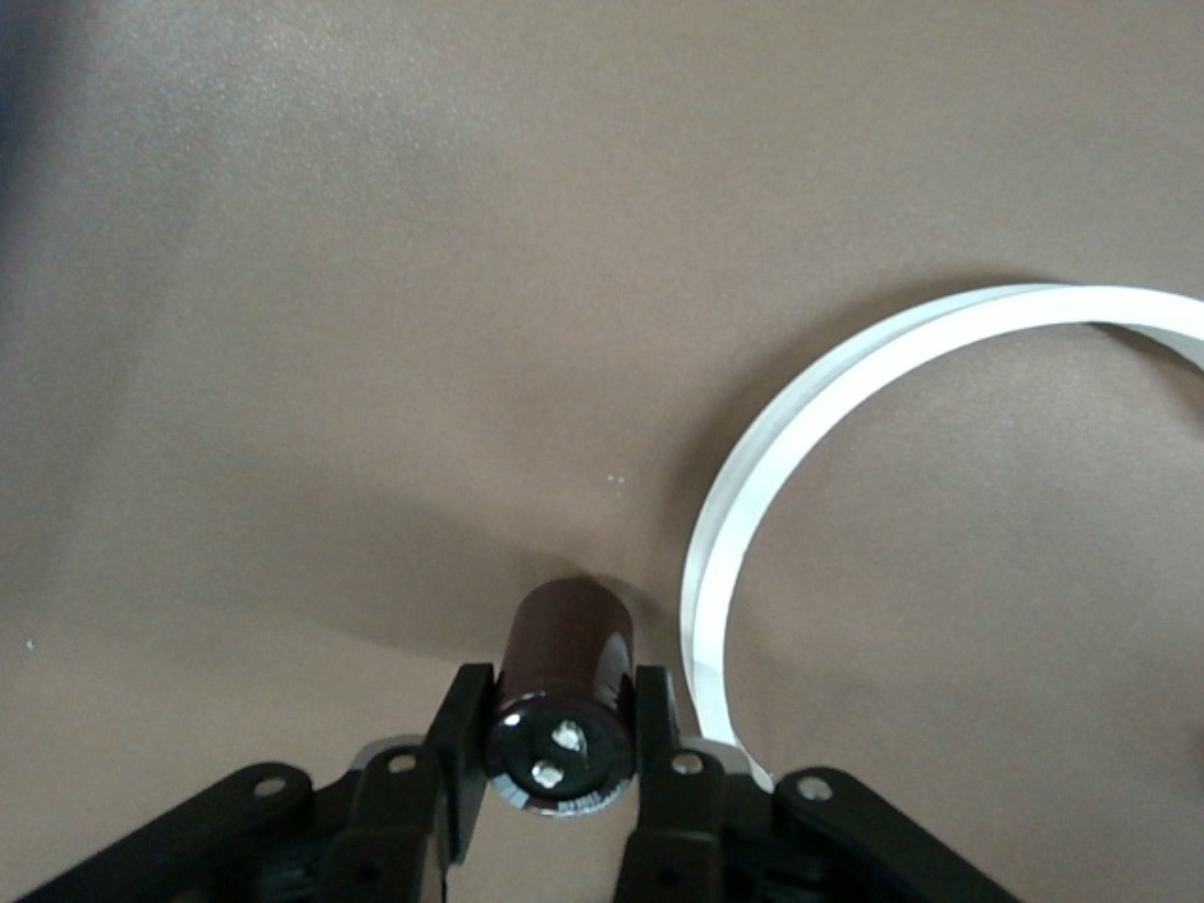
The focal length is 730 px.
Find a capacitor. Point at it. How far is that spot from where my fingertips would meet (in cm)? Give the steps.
Where the fingertips would meet: at (562, 735), depth: about 16.4 cm
Capacitor: at (561, 738), depth: about 13.7 cm
Forward = object depth - fingertip depth = 13.7 - 16.4 = -2.7 cm
Right of the fingertips: about 0.2 cm
Down from the fingertips: about -1.0 cm
Distance = sqrt(forward^2 + right^2 + down^2) = sqrt((-2.7)^2 + 0.2^2 + (-1.0)^2) = 2.9 cm
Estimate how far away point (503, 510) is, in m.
0.178
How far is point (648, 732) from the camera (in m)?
0.132
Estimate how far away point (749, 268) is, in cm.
16.4
